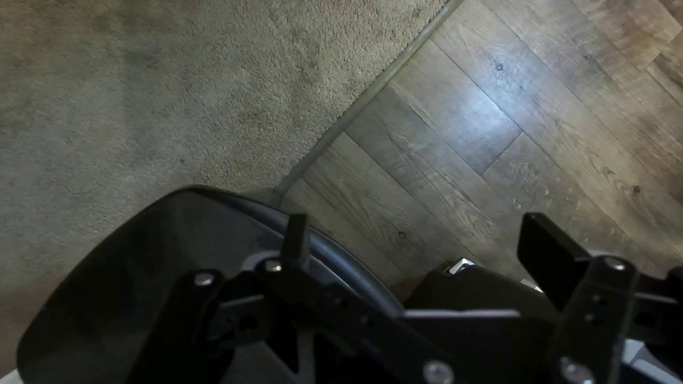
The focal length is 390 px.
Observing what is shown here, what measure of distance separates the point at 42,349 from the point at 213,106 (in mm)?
658

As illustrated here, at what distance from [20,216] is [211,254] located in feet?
2.779

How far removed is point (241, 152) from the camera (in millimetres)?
932

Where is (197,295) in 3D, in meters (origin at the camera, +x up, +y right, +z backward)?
(-0.026, -0.037, -0.100)

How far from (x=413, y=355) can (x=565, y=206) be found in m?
1.064

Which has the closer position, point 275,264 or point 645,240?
point 275,264

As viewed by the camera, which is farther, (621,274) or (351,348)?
(621,274)

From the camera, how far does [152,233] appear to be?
35.0cm

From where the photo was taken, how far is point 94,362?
355 mm

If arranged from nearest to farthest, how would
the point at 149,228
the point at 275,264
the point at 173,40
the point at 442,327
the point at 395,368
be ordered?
the point at 395,368
the point at 442,327
the point at 275,264
the point at 149,228
the point at 173,40

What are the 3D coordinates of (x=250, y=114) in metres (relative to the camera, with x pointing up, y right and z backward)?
(0.185, -0.220, -0.926)

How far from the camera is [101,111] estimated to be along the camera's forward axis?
2.974ft

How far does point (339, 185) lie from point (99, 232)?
0.578 m

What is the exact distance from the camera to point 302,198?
96.1cm

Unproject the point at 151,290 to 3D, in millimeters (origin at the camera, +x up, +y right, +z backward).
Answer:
(-87, -171, -348)

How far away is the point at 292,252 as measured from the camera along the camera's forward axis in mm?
126

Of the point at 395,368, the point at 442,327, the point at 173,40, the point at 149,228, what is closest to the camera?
the point at 395,368

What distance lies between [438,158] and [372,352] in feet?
3.040

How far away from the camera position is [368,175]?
96.3 cm

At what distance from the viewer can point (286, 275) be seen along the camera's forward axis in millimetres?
111

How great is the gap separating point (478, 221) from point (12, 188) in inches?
43.67

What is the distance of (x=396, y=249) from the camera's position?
97.9 centimetres

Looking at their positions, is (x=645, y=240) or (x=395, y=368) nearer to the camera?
(x=395, y=368)
